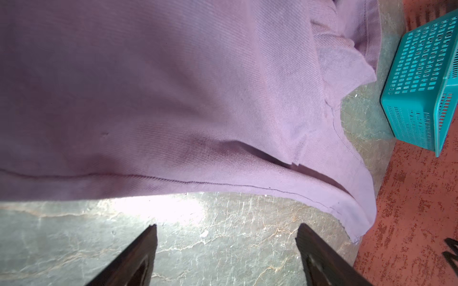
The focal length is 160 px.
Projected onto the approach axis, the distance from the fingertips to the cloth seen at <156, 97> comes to 0.066 meters.
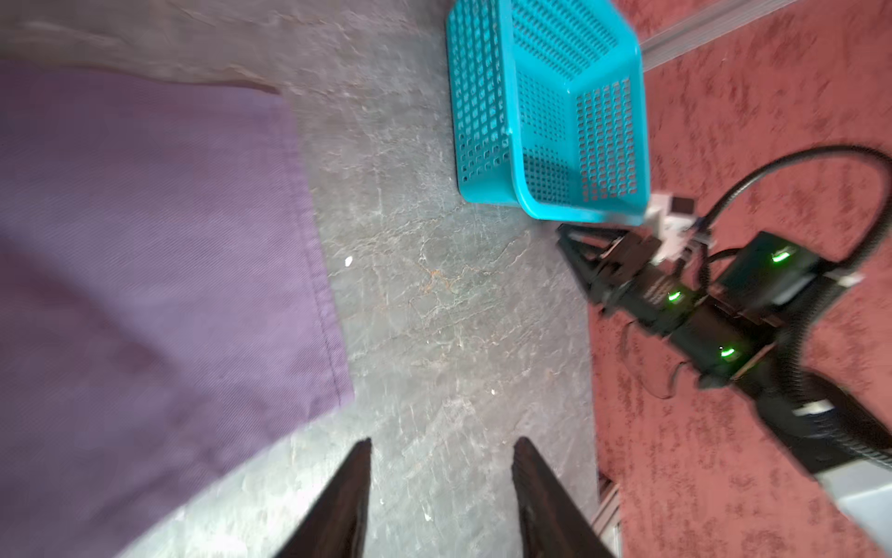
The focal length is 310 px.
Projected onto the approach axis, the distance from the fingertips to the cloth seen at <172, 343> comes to 0.088 meters.
